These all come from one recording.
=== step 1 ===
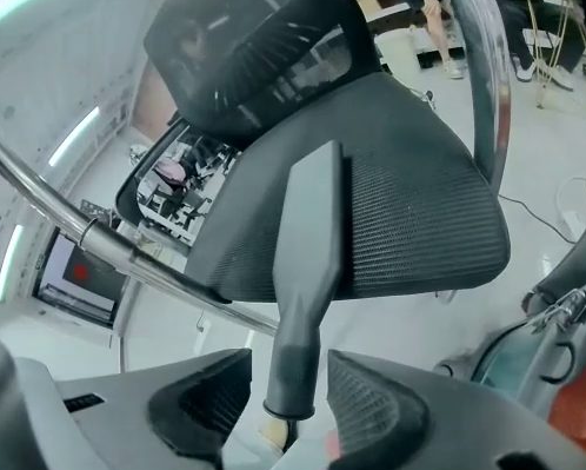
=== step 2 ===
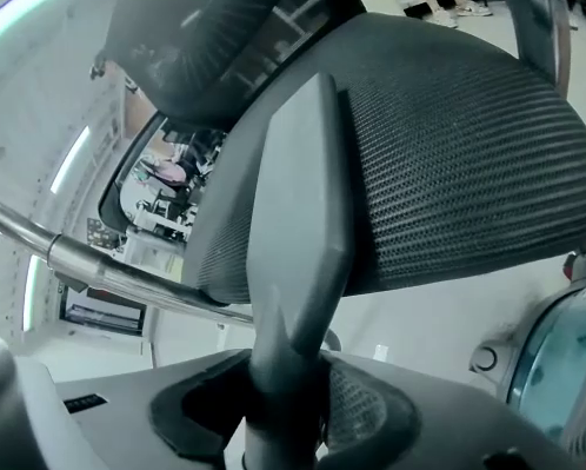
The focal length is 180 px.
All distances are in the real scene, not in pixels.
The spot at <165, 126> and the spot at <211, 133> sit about 71 centimeters from each other.
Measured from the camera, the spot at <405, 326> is 38 centimeters away.
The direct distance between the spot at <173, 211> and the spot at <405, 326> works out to 236 centimeters.
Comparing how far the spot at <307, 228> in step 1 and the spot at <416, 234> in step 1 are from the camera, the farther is the spot at <307, 228> in step 1.
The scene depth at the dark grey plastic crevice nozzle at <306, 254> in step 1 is 14 centimeters.
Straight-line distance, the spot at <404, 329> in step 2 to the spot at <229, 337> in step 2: 93 centimeters.
